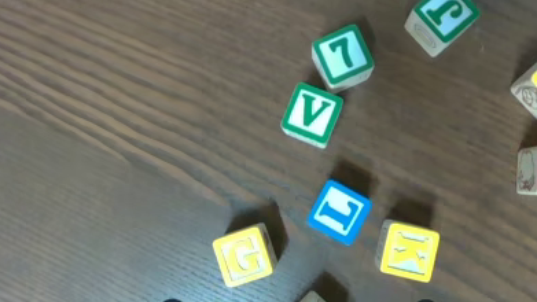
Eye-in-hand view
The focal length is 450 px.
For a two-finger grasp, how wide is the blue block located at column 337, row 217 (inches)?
1.2

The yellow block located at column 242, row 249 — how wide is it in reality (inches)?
1.3

